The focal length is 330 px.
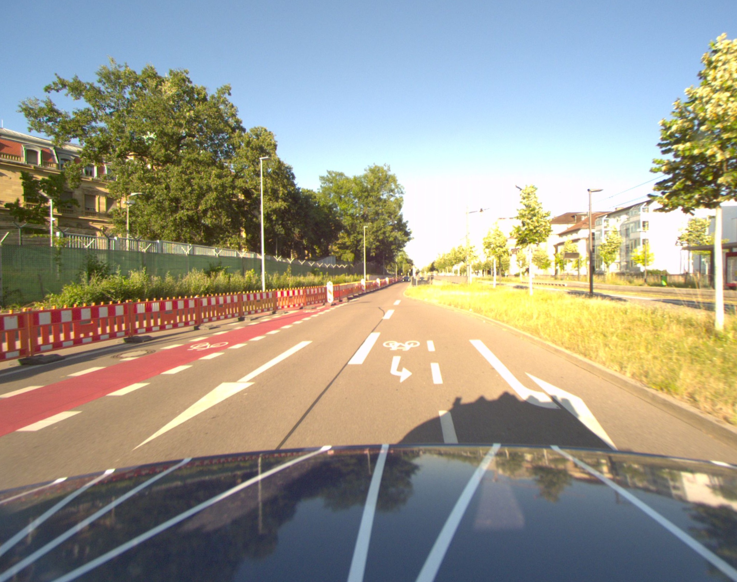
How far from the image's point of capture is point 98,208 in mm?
52513

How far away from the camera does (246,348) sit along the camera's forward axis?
331 inches

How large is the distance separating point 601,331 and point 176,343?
36.6 ft

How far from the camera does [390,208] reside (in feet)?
193

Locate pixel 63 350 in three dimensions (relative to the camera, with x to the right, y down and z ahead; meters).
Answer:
(-6.75, 1.31, 7.78)

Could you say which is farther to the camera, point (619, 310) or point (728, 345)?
point (619, 310)

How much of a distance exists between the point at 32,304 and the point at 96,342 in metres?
5.61

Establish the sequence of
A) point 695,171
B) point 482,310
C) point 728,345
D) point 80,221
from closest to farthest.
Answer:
point 728,345, point 695,171, point 482,310, point 80,221

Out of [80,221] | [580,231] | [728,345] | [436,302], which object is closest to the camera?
[728,345]

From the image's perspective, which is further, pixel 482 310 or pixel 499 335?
pixel 482 310

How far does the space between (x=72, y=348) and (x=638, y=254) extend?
6113cm

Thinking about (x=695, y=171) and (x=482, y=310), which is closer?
(x=695, y=171)

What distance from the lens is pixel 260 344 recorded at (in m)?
8.71

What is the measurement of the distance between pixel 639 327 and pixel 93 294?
16.2m

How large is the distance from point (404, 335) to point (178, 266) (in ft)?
46.0

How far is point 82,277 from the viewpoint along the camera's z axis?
1319 cm

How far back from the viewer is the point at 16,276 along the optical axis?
11.3 metres

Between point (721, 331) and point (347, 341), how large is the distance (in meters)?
7.64

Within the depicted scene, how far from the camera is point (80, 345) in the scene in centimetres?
813

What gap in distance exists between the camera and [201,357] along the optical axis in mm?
7521

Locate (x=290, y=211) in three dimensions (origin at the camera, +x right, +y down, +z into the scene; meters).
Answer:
(-8.94, -9.32, 38.60)

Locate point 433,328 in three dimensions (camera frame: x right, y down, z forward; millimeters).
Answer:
(1960, 1126, 9771)

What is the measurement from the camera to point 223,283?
57.6ft
